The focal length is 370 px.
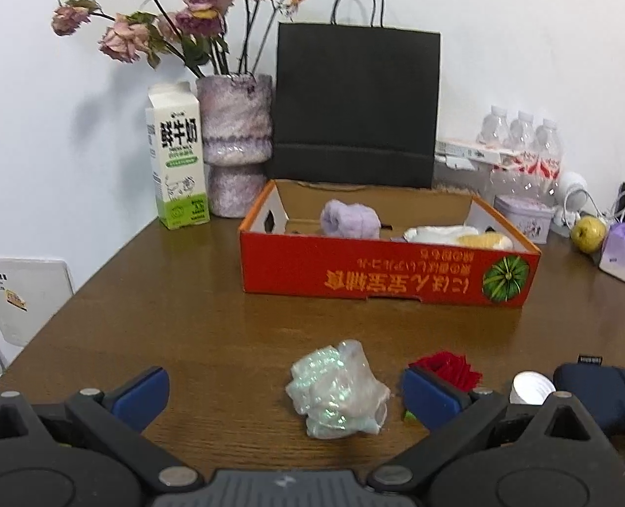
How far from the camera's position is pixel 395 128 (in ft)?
1.774

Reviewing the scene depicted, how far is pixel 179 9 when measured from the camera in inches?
21.85

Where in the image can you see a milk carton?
(178, 162)

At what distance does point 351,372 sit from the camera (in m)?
0.231

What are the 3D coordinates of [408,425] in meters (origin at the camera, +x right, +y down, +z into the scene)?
(0.070, 0.120, 0.234)

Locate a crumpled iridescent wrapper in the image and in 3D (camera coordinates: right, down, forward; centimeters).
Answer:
[338, 404], at (1.7, 9.3, 21.4)

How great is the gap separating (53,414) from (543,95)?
0.842 m

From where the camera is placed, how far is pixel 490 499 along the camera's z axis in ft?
0.154

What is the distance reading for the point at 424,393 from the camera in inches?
4.68

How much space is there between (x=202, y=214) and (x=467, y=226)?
0.425m

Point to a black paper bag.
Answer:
(357, 103)

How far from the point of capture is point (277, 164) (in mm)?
571

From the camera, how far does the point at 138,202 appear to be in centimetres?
72.4

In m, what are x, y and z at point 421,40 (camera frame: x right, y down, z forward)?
(0.170, -0.327, 0.476)

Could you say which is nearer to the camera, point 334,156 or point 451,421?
point 451,421

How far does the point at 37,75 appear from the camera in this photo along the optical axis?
594 mm

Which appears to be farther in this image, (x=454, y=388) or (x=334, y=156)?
(x=334, y=156)

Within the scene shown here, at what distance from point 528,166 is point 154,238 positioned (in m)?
0.682

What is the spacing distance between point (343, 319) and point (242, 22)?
0.562 meters

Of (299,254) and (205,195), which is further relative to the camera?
(205,195)
